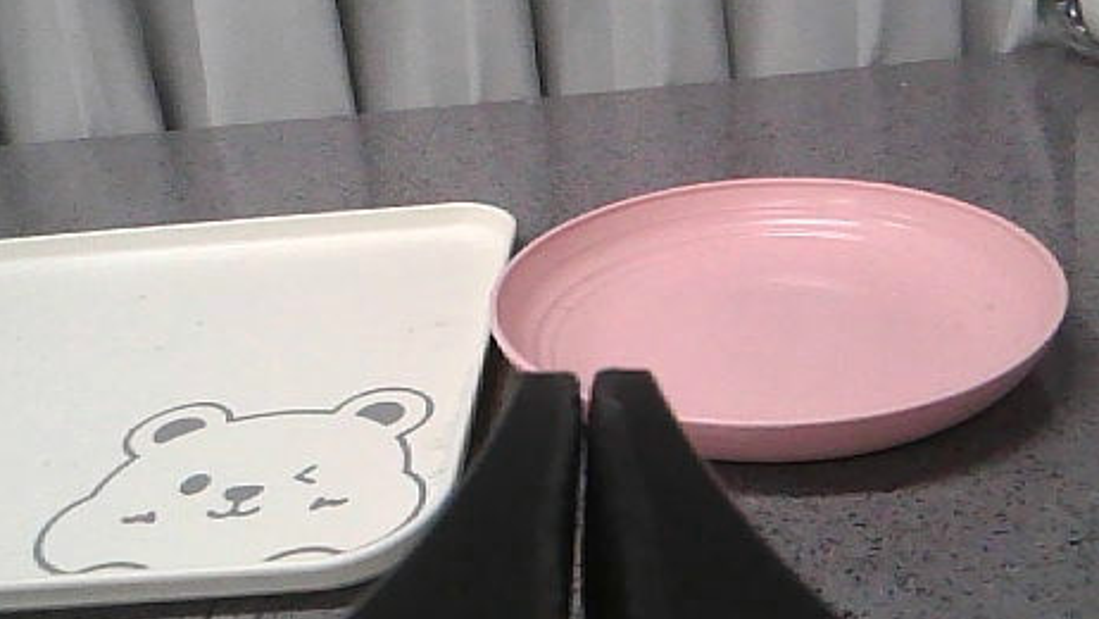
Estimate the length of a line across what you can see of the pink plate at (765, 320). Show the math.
Real span: about 18.7 cm
Edges: (493, 320), (1059, 320)
Apparent span = 1059 - 493 = 566 px
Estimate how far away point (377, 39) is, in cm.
80.7
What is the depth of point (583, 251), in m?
0.482
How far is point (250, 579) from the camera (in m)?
0.319
